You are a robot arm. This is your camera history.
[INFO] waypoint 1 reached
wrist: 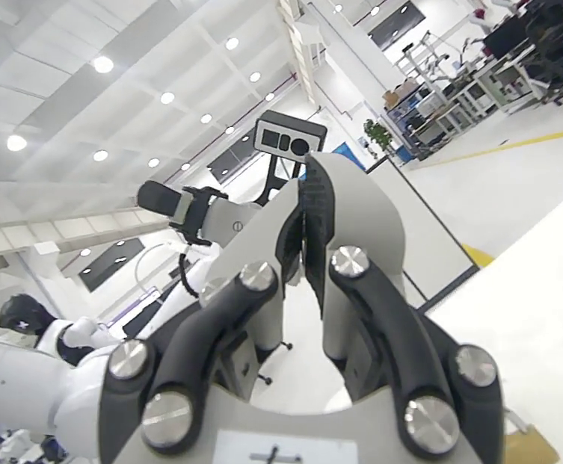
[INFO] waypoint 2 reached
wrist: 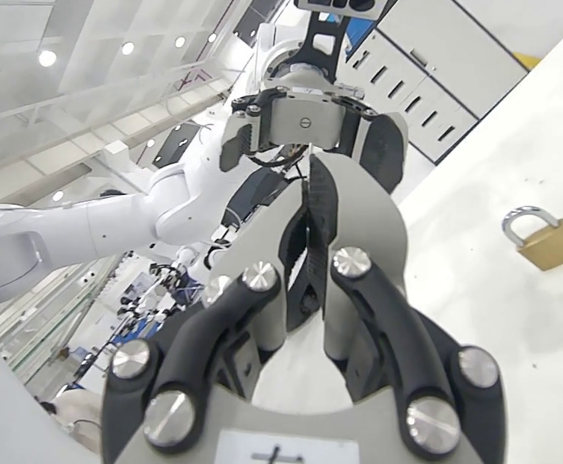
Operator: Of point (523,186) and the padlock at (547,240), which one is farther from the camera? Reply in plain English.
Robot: Point (523,186) is further.
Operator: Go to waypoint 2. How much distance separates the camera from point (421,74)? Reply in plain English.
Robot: Depth: 2041 mm.
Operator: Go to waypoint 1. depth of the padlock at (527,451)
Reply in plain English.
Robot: I'd say 279 mm.
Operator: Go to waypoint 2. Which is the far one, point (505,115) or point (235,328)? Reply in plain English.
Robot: The farther one is point (505,115).
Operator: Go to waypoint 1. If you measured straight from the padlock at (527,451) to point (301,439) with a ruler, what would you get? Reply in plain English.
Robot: The distance is about 315 mm.
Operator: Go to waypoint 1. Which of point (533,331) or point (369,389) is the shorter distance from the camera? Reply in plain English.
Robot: Point (369,389) is closer to the camera.
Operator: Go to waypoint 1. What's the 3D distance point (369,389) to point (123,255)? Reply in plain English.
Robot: Best guess: 6514 mm.
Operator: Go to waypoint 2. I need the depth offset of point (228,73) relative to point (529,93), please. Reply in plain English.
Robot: 5355 mm behind.
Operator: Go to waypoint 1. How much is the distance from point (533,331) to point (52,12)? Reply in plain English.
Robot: The distance is about 3758 mm.
